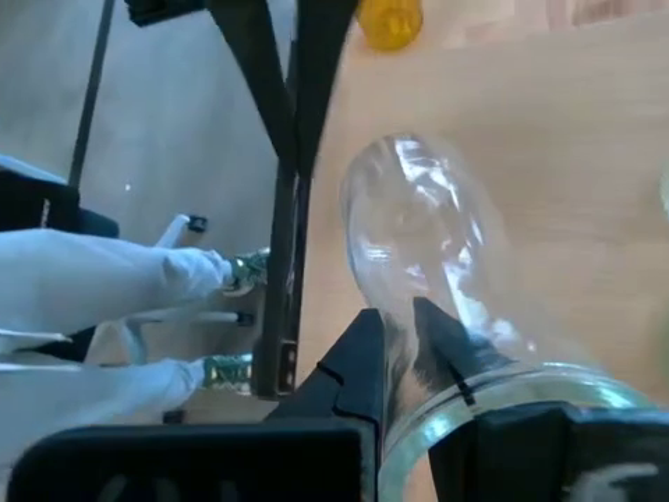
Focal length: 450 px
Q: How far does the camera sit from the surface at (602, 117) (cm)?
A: 21.7 cm
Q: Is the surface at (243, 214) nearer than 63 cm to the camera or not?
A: No
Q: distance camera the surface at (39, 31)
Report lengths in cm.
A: 228.7 cm
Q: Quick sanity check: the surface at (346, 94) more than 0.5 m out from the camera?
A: No
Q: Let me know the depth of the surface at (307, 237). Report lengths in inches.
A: 10.5 in
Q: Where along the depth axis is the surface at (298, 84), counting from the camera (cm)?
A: 13.5 cm
